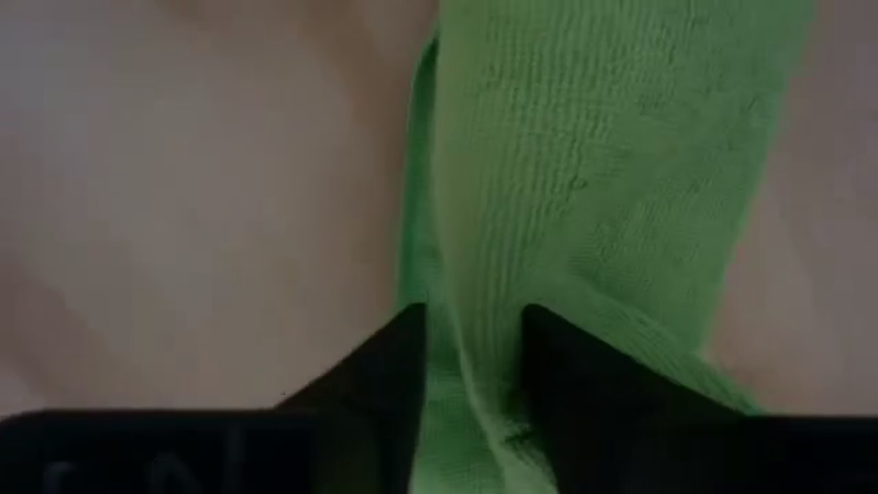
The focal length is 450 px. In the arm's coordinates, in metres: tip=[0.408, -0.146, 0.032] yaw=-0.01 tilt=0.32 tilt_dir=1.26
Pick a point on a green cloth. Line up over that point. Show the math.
Green cloth: at (596, 103)
Where the gripper would land: (483, 328)
Error right in the picture ≈ 0.032 m
Error up in the picture ≈ 0.058 m
Picture right, in the arm's axes = (cos(yaw), sin(yaw)) = (cos(-0.01), sin(-0.01)) = (1.000, -0.010)
Picture up, in the arm's axes = (-sin(yaw), cos(yaw)) = (0.010, 1.000)
Move = error right * picture right + error up * picture up = 0.032 * (1.000, -0.010) + 0.058 * (0.010, 1.000) = (0.033, 0.058) m
New position = tip + move = (0.408, -0.146) + (0.033, 0.058) = (0.441, -0.088) m
Length of the move = sqrt(0.033^2 + 0.058^2) = 0.067 m
Lined up already (within 0.02 m)? 0.067 >= 0.02, so no
